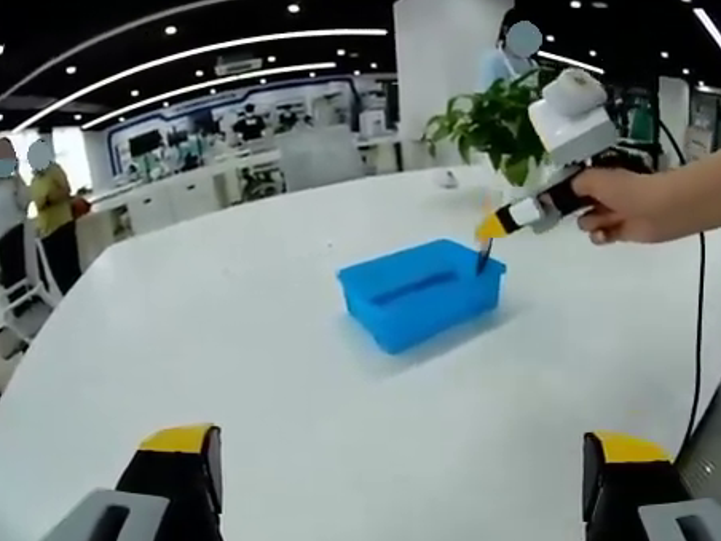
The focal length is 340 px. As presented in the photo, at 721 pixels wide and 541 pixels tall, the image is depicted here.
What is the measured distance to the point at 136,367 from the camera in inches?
13.90

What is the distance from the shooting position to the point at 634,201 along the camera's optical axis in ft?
0.637

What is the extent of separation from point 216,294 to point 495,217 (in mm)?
425

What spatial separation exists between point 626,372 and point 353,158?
170.7 cm

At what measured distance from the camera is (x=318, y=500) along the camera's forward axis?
0.199 m

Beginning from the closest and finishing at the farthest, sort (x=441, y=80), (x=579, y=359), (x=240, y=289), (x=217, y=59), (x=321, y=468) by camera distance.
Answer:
(x=321, y=468), (x=579, y=359), (x=240, y=289), (x=441, y=80), (x=217, y=59)

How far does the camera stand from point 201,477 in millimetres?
72

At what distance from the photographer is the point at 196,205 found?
7.760 ft

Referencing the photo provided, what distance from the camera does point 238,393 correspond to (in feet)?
1.011

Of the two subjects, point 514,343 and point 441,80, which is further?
point 441,80

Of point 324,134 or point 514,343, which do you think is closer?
point 514,343

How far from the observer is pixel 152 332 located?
423mm

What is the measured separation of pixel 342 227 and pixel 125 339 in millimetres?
484

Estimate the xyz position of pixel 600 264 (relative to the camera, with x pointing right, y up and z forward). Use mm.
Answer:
(377, 9, 434)

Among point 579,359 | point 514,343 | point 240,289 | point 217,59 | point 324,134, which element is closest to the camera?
point 579,359

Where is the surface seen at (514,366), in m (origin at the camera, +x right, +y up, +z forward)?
(0.145, -0.093, 0.289)

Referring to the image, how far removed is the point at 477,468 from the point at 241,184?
4659 mm

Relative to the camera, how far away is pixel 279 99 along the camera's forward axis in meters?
4.701

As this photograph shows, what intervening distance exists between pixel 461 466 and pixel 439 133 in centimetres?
70.2

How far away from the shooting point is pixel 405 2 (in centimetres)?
268.2

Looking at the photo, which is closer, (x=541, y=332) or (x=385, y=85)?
(x=541, y=332)

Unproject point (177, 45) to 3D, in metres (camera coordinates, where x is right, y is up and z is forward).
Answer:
(-2.607, 2.984, 3.315)

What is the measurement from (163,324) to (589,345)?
0.559m
